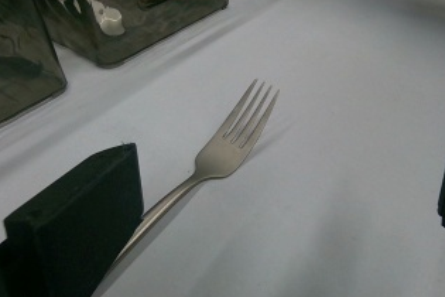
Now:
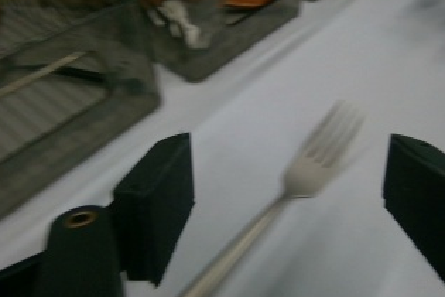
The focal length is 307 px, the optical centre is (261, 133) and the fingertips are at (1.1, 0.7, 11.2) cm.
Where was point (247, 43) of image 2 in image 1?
[169, 31]
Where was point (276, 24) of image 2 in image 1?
[201, 15]
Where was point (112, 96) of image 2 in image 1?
out of view
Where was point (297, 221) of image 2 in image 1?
[206, 202]
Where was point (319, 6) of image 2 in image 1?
[248, 0]
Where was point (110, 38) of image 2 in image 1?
out of view
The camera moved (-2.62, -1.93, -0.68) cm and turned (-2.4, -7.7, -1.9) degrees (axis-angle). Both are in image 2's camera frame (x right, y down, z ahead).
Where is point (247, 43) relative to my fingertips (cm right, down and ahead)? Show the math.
In image 1: (169, 31)
Lens distortion: small
Corrected for the turn = (169, 31) rotated by (2.4, 7.7, 1.9) degrees = (215, 17)
Shift in x = 215 - 247 = -32 px
Pixels from centre = 215 - 261 = -46 px
Depth = (focal length * move right - pixels from centre * move ahead) / shift = (307 * (-2.62) - (-46) * (-0.68)) / (-32) = (-804.34 - 31.28) / (-32) = -835.62 / (-32) = 26.1 cm
Right of the camera = (x - centre x) * depth / focal length = (247 - 261) * 26.1 / 307 = -1.2 cm
Down from the camera = (y - centre y) * depth / focal length = (43 - 133) * 26.1 / 307 = -7.7 cm
Offset = (right, down, depth) - fingertips = (-1.2, -7.7, 26.1) - (1.1, 0.7, 11.2) = (-2.3, -8.4, 14.9) cm
Would the fingertips close on that exact spot? no
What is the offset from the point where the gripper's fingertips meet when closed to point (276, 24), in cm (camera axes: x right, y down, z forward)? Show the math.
In image 1: (201, 15)
Lens distortion: small
Corrected for the turn = (201, 15) rotated by (2.4, 7.7, 1.9) degrees = (246, 1)
Shift in x = 246 - 276 = -30 px
Pixels from centre = 246 - 261 = -15 px
Depth = (focal length * move right - pixels from centre * move ahead) / shift = (307 * (-2.62) - (-15) * (-0.68)) / (-30) = (-804.34 - 10.2) / (-30) = -814.54 / (-30) = 27.2 cm
Right of the camera = (x - centre x) * depth / focal length = (276 - 261) * 27.2 / 307 = 1.3 cm
Down from the camera = (y - centre y) * depth / focal length = (24 - 133) * 27.2 / 307 = -9.7 cm
Offset = (right, down, depth) - fingertips = (1.3, -9.7, 27.2) - (1.1, 0.7, 11.2) = (0.2, -10.4, 16.0) cm
Would the fingertips close on that exact spot? no
